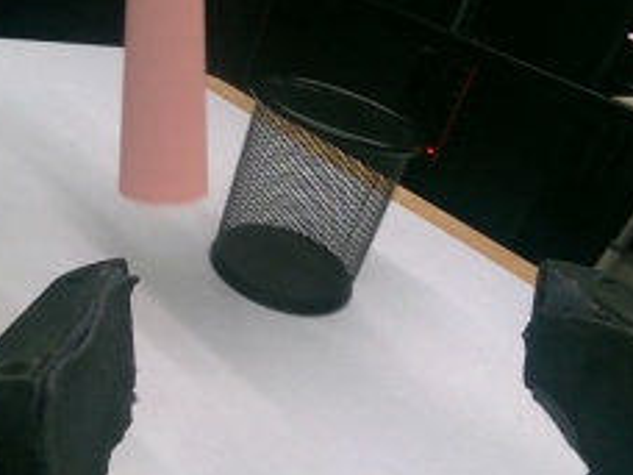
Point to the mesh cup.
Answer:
[312,195]

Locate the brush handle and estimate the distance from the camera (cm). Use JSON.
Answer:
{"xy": [167, 68], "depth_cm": 16.0}

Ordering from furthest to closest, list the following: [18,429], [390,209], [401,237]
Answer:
[390,209], [401,237], [18,429]

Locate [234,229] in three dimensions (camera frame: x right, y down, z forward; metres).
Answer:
(-0.042, -0.004, 0.308)

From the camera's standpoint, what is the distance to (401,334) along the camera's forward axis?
0.331m

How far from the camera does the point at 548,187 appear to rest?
171.6 centimetres

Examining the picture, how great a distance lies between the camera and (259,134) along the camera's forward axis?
0.941ft

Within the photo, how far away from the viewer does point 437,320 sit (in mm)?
359

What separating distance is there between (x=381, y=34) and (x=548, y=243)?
74.6 centimetres

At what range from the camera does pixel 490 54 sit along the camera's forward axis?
121.1 centimetres

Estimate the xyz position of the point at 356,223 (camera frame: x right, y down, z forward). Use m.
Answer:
(0.019, -0.007, 0.299)

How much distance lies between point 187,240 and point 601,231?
5.076 ft

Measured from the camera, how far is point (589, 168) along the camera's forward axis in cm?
164.8

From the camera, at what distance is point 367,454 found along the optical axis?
241mm

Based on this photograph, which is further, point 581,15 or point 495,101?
point 495,101

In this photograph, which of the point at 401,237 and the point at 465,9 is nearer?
the point at 401,237

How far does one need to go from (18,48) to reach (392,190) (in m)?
0.400

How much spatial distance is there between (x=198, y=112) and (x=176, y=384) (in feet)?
0.390

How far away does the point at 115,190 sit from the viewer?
0.361m
